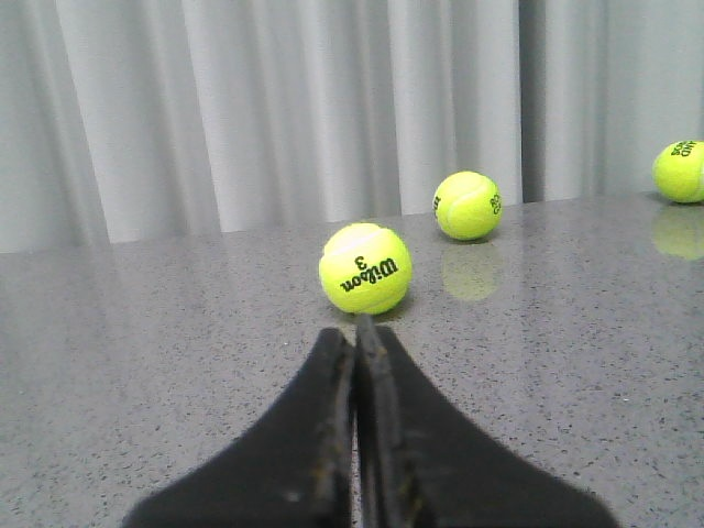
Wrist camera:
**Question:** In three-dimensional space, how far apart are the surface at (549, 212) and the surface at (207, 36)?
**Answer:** 435 millimetres.

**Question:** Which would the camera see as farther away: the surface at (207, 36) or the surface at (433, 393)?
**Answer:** The surface at (207, 36).

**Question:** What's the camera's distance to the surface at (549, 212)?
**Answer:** 611 millimetres.

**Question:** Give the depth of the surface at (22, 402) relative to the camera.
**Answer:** 337 millimetres.

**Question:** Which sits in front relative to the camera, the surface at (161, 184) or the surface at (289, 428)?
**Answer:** The surface at (289, 428).

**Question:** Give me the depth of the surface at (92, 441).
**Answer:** 290 millimetres.

